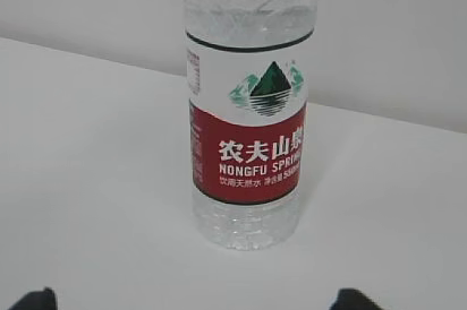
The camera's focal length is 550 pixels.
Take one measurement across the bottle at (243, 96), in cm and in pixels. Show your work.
Physical span ≈ 5.8 cm
Edge pixels: (190, 96), (306, 96)
Apparent span = 306 − 190 = 116 px
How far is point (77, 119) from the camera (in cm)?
46.2
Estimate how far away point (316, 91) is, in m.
0.482
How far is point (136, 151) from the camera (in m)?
0.419
